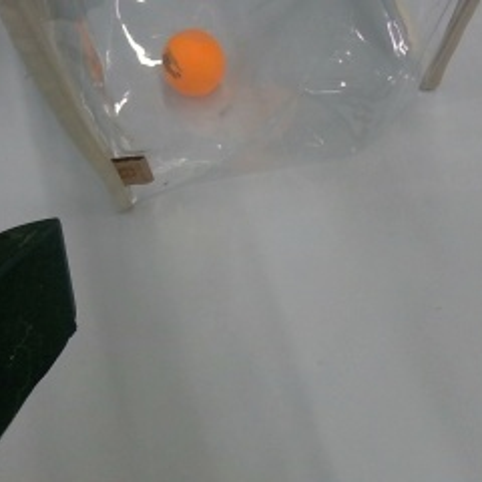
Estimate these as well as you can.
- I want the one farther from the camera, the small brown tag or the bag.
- The bag.
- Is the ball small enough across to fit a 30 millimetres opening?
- No.
